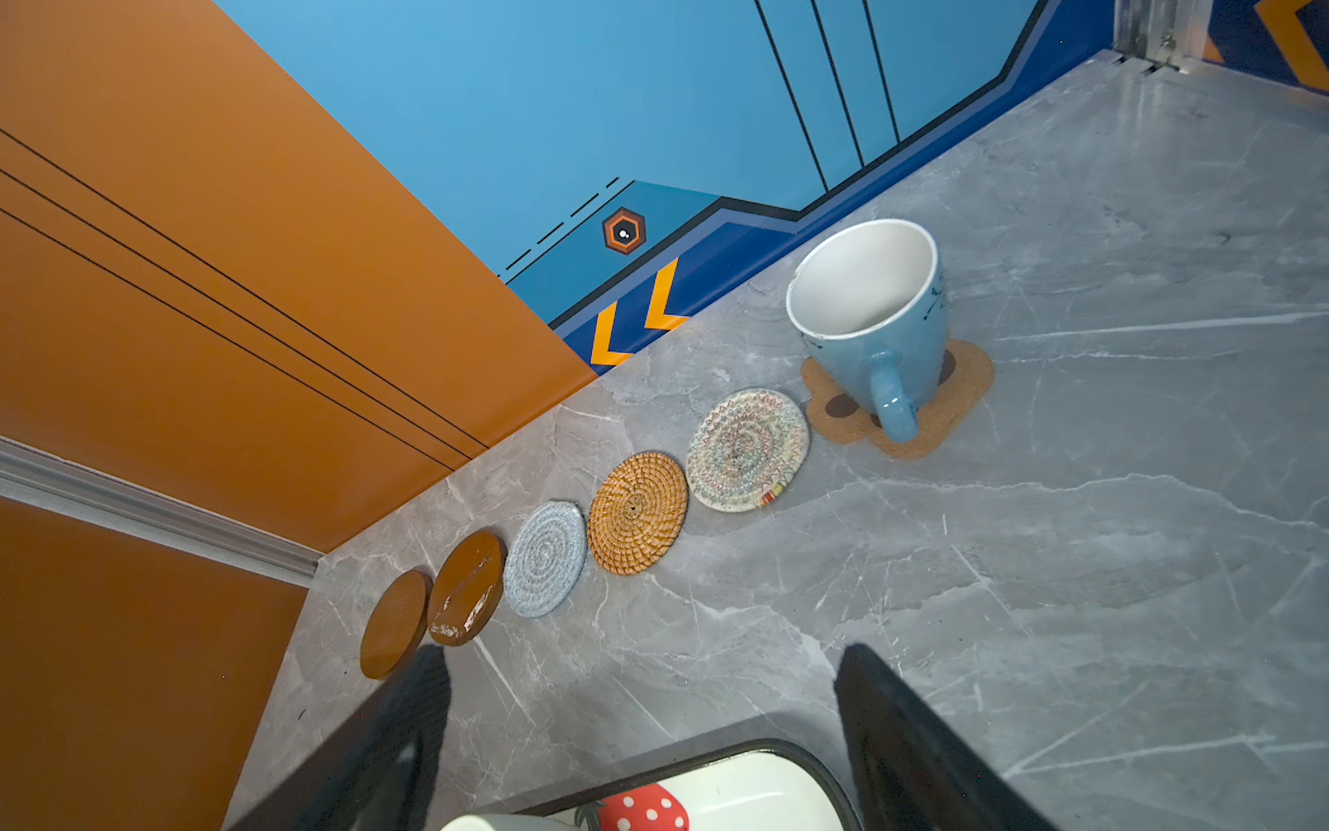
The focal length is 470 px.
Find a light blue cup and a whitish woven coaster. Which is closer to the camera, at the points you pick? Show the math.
Light blue cup: pixel (865, 301), depth ≈ 30.4 cm
Whitish woven coaster: pixel (749, 440), depth ≈ 38.2 cm
Depths: 30.4 < 38.2
Closer to the camera: light blue cup
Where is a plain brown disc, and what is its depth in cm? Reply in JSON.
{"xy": [394, 627], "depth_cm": 52.3}
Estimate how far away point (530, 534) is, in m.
0.478
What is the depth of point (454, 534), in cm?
57.0
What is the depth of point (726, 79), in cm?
39.7
